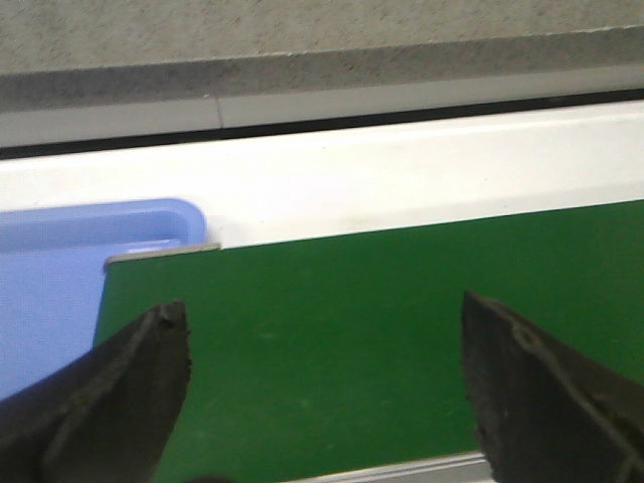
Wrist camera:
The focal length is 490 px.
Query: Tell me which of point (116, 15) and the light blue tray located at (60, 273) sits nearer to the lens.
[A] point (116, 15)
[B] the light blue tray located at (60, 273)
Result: B
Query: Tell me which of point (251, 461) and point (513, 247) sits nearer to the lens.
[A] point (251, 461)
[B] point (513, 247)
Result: A
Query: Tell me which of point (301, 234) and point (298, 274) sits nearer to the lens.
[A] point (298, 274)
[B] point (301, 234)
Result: A
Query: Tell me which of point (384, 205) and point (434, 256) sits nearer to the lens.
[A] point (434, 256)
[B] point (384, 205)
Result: A
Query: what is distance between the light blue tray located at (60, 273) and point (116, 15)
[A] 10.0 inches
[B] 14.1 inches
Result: A
